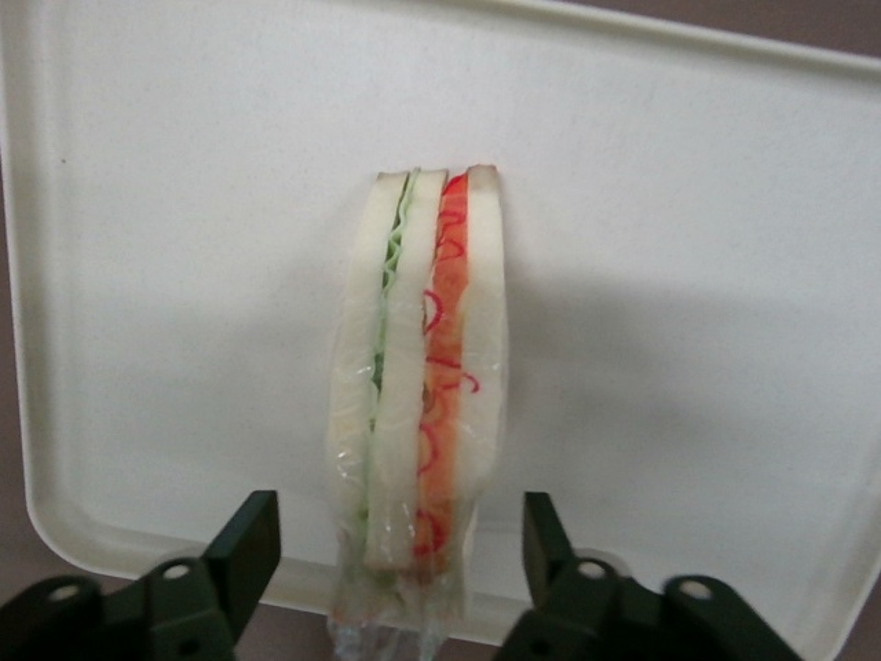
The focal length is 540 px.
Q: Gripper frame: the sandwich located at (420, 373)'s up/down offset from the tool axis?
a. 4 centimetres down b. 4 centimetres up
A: b
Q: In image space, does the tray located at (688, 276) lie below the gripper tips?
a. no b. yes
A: a
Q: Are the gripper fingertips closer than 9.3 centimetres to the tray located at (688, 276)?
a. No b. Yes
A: a
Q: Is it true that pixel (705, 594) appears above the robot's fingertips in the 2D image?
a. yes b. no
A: b
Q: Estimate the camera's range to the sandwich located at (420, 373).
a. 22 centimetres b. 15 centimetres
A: b
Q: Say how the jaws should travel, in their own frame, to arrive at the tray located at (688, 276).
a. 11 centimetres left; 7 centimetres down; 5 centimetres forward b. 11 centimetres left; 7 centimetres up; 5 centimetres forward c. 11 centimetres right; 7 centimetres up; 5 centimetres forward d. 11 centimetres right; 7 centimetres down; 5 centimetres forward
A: c
